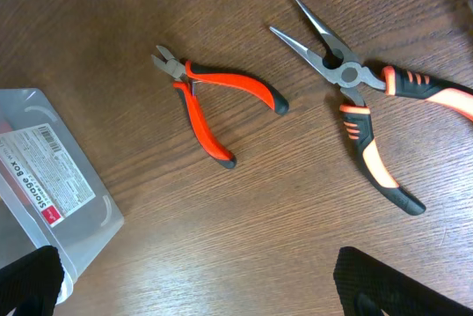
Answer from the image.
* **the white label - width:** 8.1 cm.
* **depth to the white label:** 23.6 cm.
